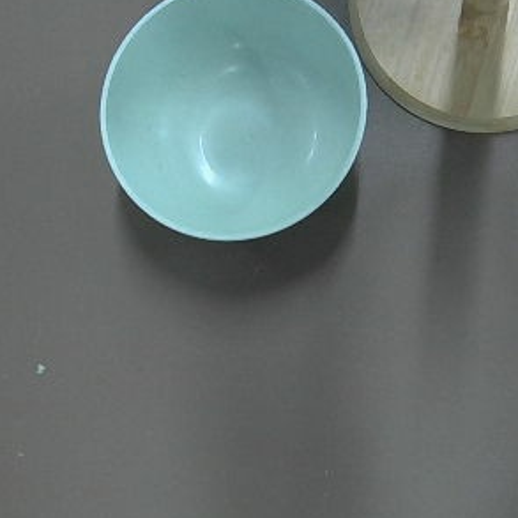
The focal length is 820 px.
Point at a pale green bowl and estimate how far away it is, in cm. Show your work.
Pixel: (236, 94)
Edge pixels: (101, 109), (365, 109)
Apparent size = 365 − 101 = 264 px
True size ≈ 13.3 cm
Distance from the camera = focal length × true size / apparent size = 820 × 13.3 / 264 = 41.3 cm
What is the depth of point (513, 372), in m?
0.43
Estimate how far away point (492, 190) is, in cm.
44.2
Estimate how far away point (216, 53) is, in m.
0.45
